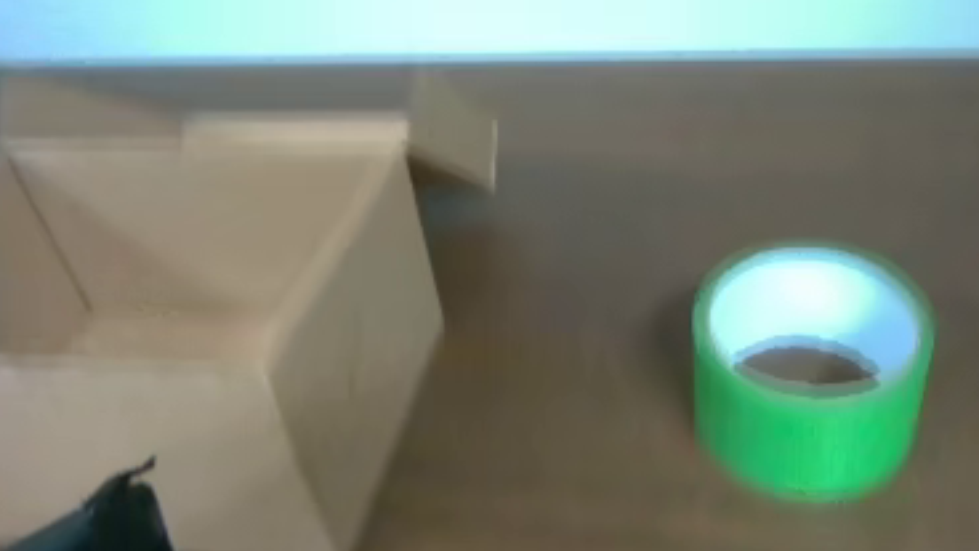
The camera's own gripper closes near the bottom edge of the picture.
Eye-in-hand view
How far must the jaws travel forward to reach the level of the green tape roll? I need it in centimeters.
Around 17.2 cm to go.
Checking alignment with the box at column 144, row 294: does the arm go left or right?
Left!
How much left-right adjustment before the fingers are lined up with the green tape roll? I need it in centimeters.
7.5 cm right, more or less.
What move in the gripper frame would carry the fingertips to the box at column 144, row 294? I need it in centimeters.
The gripper should go 22.9 cm left, 14.6 cm down and 30.3 cm forward.
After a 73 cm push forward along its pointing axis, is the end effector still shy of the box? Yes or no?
no
